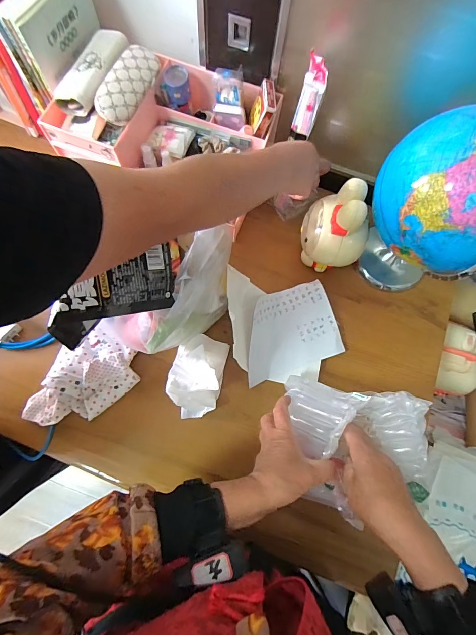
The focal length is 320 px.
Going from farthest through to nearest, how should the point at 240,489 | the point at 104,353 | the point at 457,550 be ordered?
1. the point at 457,550
2. the point at 104,353
3. the point at 240,489

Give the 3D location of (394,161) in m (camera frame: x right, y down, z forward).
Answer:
(0.222, -0.221, 0.459)

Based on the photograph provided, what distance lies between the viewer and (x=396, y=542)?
32.8 centimetres

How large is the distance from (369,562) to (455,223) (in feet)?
1.734

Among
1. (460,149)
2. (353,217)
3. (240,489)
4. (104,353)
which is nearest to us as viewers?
(240,489)

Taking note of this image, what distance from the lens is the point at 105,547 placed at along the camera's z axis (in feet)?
0.959

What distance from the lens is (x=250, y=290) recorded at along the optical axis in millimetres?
580

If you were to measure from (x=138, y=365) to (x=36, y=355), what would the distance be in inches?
8.47

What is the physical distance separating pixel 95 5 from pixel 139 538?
33.16 inches

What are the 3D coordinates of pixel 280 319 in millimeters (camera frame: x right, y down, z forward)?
(80, 4, 620)

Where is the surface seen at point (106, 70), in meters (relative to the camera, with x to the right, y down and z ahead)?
(-0.222, -0.417, 0.549)

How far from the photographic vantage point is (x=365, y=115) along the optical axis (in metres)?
0.632

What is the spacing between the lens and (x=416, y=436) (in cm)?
40.9

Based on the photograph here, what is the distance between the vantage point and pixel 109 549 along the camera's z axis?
0.294m

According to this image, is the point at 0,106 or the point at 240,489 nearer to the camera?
the point at 240,489

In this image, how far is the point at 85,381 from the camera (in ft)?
1.772

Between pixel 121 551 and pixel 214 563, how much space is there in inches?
3.53

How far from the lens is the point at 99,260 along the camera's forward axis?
267 millimetres

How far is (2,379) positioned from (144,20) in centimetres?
73.0

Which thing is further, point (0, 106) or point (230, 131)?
point (0, 106)

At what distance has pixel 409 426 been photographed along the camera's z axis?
41.2 centimetres

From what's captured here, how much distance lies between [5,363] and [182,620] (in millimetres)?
544
